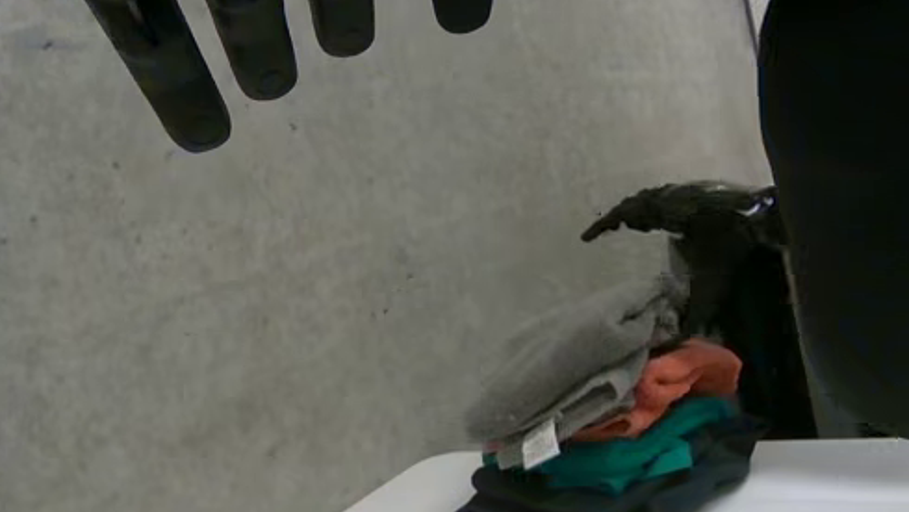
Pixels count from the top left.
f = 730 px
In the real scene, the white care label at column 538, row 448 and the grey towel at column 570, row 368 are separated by 8.1cm, point to point.
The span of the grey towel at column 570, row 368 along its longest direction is 21.3cm.
